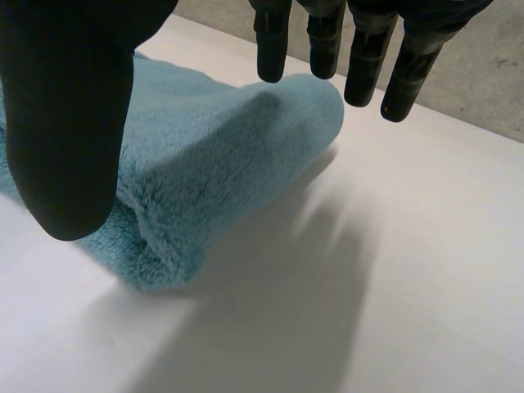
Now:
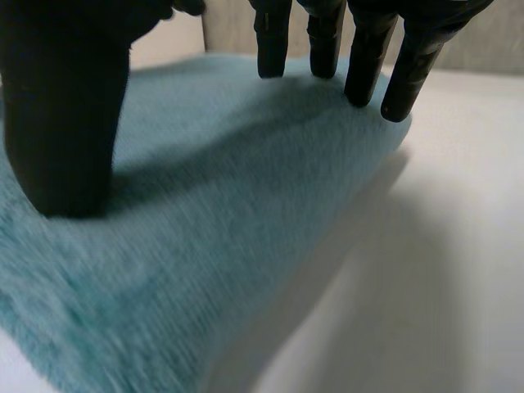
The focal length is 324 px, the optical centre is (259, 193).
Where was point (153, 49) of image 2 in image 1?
out of view
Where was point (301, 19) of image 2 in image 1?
out of view
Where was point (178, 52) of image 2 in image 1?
out of view
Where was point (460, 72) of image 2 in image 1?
[291, 56]
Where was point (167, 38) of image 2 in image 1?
out of view
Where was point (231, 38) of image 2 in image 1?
out of view
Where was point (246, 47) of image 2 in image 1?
out of view
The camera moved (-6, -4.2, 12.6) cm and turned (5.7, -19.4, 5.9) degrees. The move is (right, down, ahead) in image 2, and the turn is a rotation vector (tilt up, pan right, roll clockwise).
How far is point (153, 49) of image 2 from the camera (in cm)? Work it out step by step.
In image 1: out of view, so can't triangulate
Depth by eye: about 75.0 cm
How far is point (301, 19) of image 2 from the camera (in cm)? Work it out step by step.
In image 1: out of view, so can't triangulate
Depth by eye: about 66.8 cm
